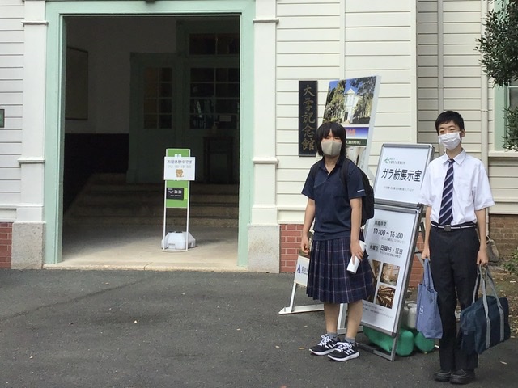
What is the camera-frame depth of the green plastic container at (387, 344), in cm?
529.3
